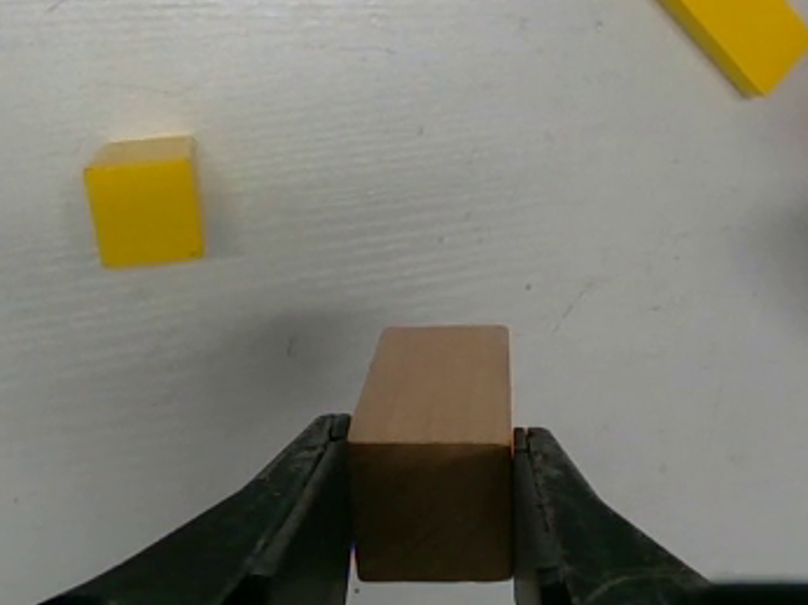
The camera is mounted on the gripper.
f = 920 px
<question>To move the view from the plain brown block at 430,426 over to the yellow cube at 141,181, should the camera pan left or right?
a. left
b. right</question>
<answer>a.</answer>
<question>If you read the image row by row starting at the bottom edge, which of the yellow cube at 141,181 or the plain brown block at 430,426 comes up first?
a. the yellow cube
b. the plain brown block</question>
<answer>b.</answer>
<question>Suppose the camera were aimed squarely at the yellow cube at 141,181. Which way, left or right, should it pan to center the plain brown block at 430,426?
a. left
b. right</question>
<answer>b.</answer>
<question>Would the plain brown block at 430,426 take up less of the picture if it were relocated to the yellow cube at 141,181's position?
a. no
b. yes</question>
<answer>b.</answer>
